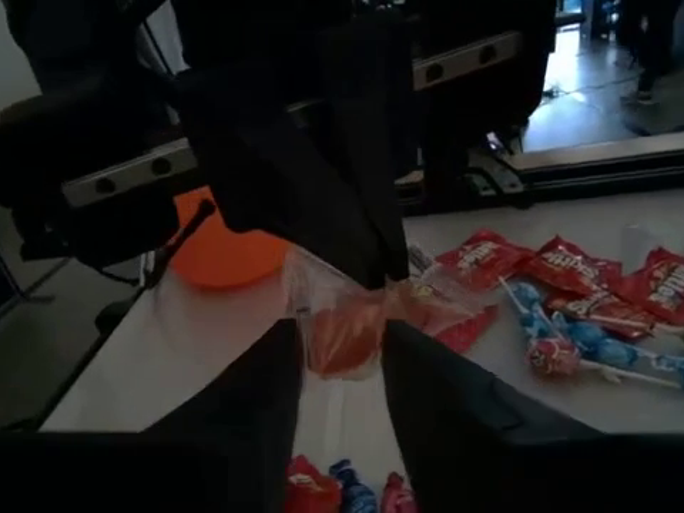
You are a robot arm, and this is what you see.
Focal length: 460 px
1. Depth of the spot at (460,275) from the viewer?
0.45 meters
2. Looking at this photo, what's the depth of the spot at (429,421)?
0.08 meters
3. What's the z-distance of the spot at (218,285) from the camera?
0.49 meters
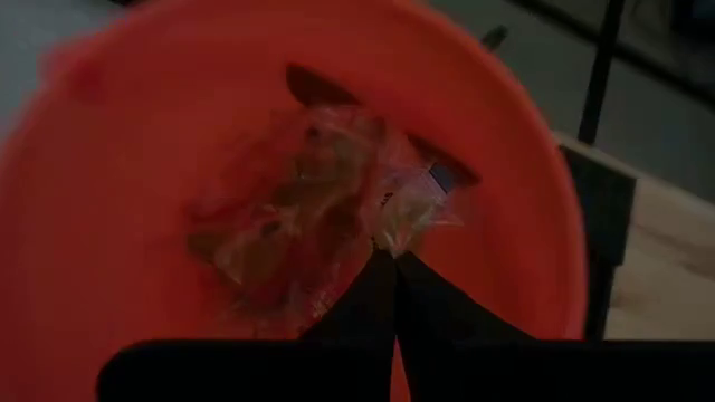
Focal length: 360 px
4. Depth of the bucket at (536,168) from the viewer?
0.11 meters
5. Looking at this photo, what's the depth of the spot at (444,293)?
0.08 meters
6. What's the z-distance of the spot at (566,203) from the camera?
0.11 meters
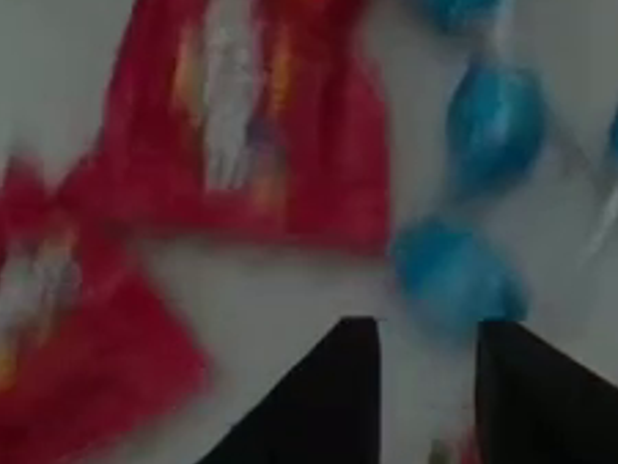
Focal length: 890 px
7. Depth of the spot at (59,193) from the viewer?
0.21 meters
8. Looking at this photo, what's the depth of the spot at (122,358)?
0.19 meters
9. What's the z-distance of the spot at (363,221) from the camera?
0.19 meters
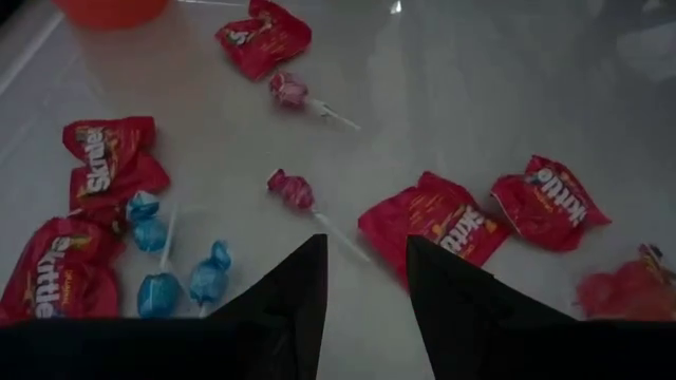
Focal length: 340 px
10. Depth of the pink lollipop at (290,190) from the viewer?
0.23 meters
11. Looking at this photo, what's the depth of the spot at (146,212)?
0.22 meters
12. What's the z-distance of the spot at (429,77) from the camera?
0.32 meters
